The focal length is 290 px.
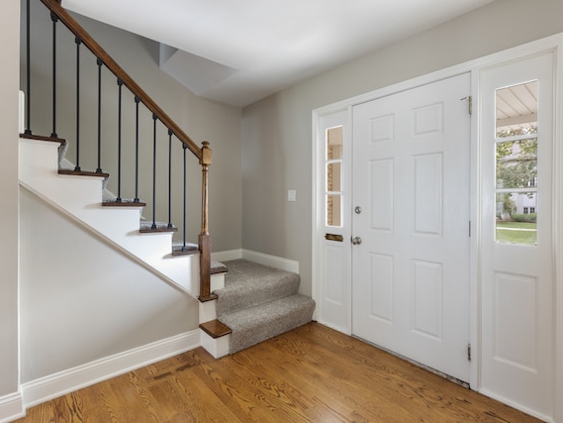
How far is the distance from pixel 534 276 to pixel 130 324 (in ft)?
8.68

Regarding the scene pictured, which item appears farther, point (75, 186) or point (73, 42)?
point (73, 42)

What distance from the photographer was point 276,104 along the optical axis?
11.0 feet

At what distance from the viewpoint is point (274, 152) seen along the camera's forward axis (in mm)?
3412

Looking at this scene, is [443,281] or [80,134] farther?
[80,134]

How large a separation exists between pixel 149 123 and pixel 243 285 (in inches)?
83.0

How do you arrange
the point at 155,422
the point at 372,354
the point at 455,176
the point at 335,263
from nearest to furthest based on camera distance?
the point at 155,422
the point at 455,176
the point at 372,354
the point at 335,263

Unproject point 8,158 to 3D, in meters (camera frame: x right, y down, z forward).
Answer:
(-1.50, -0.29, 1.65)

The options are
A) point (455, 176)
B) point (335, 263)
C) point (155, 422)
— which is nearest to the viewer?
point (155, 422)

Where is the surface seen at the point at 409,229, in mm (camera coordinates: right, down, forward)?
(988, 138, 2228)

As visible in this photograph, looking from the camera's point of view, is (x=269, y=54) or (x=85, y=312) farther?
(x=269, y=54)

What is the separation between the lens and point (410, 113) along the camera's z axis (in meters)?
2.20

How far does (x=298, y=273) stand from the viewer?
3.12 metres

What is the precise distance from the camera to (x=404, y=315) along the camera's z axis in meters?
2.26

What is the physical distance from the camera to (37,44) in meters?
2.72

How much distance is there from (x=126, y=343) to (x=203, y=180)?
1.32m

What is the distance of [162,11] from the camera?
1.95 metres

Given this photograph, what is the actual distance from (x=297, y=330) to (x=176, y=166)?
2276 mm

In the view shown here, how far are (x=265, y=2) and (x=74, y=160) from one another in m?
2.39

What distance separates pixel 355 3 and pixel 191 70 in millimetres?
1974

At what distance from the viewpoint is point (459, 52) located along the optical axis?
1.94 m

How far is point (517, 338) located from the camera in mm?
1713

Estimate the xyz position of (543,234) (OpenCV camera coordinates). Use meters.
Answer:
(1.50, 0.13, 1.63)
